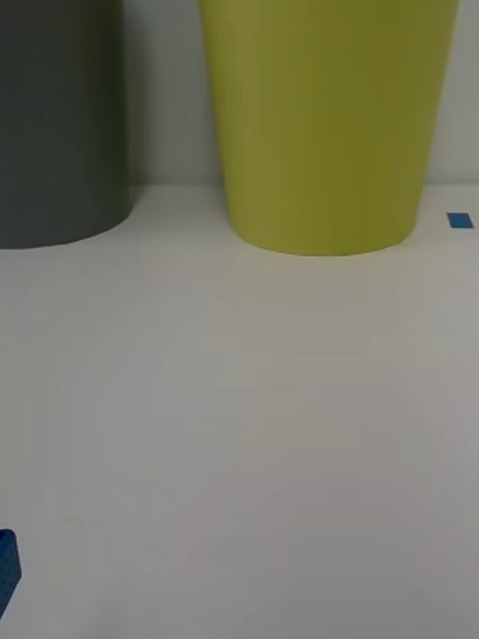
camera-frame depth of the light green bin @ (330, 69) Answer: 42.4 cm
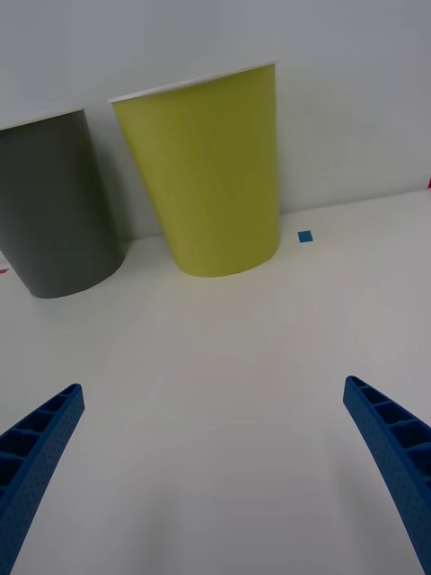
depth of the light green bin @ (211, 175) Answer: 38.9 cm
